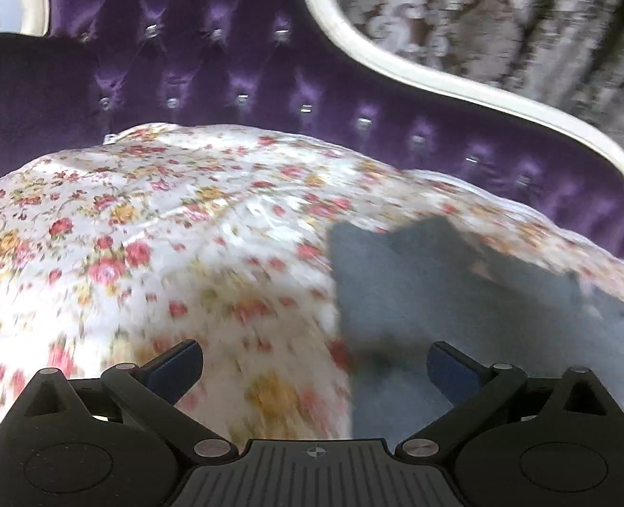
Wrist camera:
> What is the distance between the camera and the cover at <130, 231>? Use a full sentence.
From the viewpoint of this photo, the cover at <130, 231> is 0.255 meters away.
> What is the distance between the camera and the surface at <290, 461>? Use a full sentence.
From the viewpoint of this photo, the surface at <290, 461> is 0.056 meters away.
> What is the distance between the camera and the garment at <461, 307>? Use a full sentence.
From the viewpoint of this photo, the garment at <461, 307> is 0.270 meters away.
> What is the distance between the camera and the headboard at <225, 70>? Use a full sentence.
From the viewpoint of this photo, the headboard at <225, 70> is 0.460 meters away.
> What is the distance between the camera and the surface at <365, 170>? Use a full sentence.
From the viewpoint of this photo, the surface at <365, 170> is 0.427 meters away.
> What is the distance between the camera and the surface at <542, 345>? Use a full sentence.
From the viewpoint of this photo, the surface at <542, 345> is 0.255 meters away.
